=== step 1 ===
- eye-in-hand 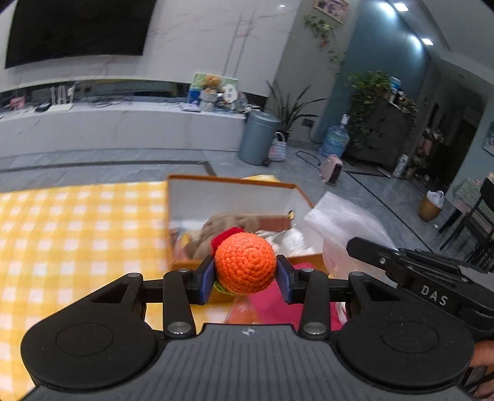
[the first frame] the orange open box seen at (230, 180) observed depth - 46 cm
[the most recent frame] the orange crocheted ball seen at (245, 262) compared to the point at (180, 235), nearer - the orange crocheted ball seen at (245, 262)
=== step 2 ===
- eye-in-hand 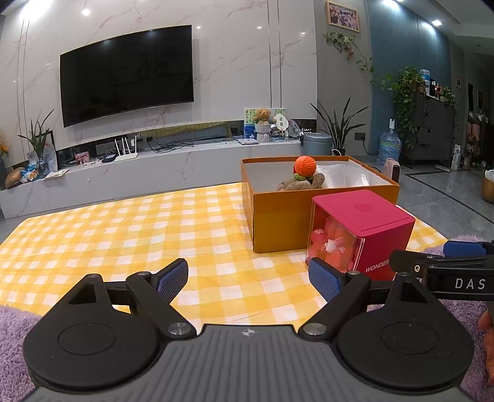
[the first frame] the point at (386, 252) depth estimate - 20 cm
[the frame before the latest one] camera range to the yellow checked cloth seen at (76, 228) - 37 cm
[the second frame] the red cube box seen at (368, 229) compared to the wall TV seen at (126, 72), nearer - the red cube box
